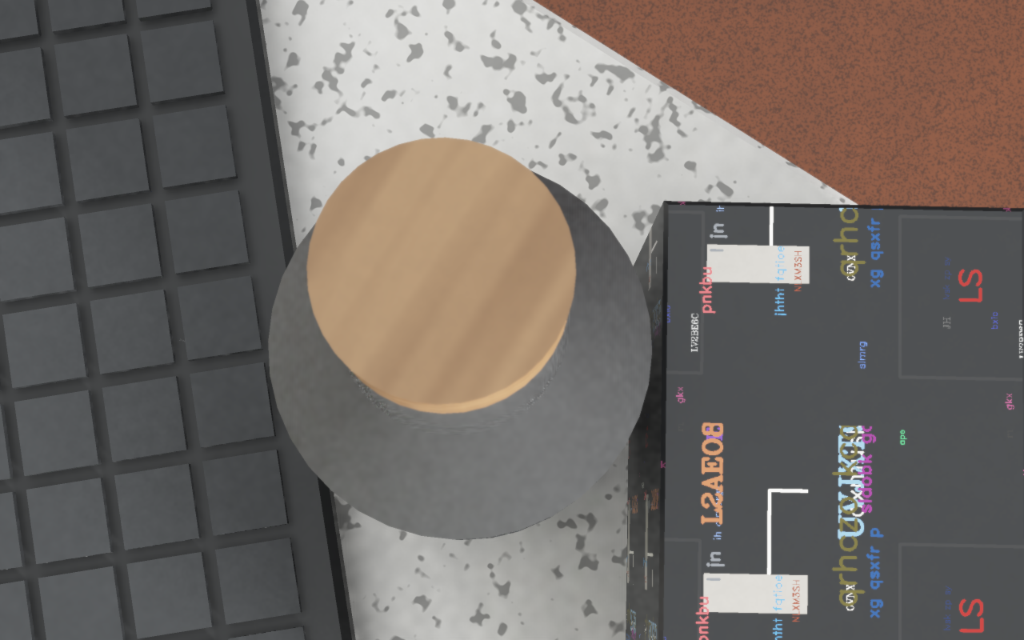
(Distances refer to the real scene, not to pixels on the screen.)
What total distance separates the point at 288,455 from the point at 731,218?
0.418 feet

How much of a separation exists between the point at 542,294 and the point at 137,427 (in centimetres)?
23.0

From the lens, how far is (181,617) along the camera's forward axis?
0.438 metres

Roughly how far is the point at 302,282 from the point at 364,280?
0.262 feet

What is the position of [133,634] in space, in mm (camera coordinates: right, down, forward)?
(-81, 67, 440)

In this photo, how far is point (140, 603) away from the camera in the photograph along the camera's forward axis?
1.437 ft

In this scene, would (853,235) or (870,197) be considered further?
(870,197)

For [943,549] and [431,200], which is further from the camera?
[943,549]

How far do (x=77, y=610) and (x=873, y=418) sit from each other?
7.05 inches

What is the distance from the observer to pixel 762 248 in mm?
363

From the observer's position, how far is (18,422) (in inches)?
17.39

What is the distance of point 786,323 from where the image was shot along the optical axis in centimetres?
36.2

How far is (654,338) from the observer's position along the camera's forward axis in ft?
1.249

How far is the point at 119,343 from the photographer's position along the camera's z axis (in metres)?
0.444

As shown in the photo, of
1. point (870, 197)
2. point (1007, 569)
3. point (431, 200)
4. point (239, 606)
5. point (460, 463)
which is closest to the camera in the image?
point (431, 200)

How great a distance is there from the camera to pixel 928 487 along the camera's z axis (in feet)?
1.178

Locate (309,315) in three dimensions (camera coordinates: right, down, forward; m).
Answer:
(-0.029, -0.001, 0.299)
